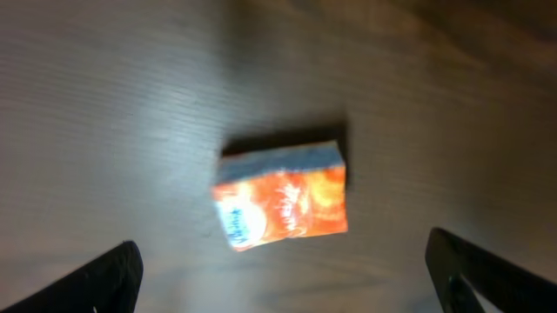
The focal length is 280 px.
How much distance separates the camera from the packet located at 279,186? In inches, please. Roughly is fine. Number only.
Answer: 6
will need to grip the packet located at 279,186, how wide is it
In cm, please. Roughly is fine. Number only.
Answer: 7
